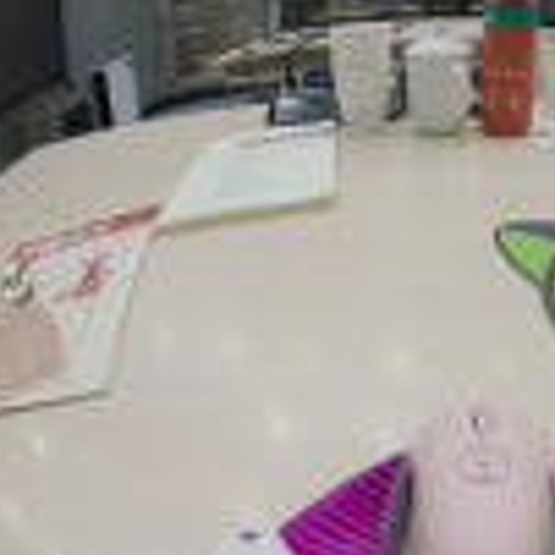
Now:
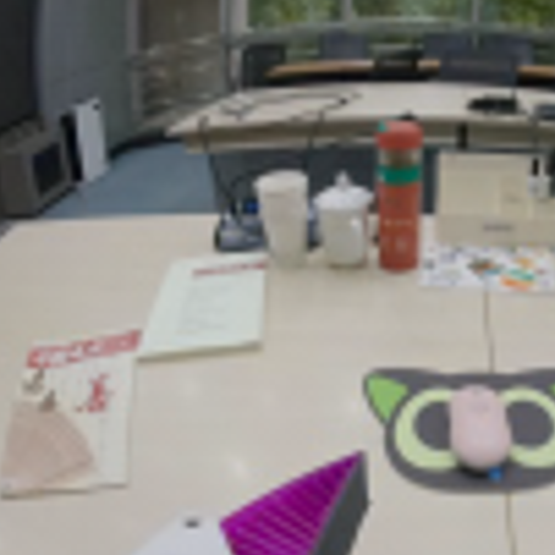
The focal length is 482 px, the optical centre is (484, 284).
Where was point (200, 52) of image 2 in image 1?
[236, 8]
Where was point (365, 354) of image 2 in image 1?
[488, 208]
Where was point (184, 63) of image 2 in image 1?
[219, 20]
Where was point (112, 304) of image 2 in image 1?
[131, 186]
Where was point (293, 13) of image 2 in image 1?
out of view
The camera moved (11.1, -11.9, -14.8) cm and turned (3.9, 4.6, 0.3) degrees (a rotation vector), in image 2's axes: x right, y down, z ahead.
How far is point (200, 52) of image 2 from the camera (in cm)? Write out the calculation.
Same point in image 1: (236, 8)
Lens distortion: too large to triangulate
Depth by eye ≈ 417.3 cm
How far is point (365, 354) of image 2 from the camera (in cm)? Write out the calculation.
Same point in image 1: (488, 208)
Lens distortion: small
Corrected for the turn = (488, 208) rotated by (-3.9, -4.6, -0.3) degrees = (449, 241)
Parallax in y = 241 − 354 = -113 px
Pixels from centre = 241 − 284 = -43 px
Depth = (focal length × move down − pixels from centre × move ahead) ÷ parallax = (482 × (-11.9) − (-43) × (-14.8)) ÷ (-113) = (-5735.8 − 636.4) ÷ (-113) = -6372.2 ÷ (-113) = 56.4 cm
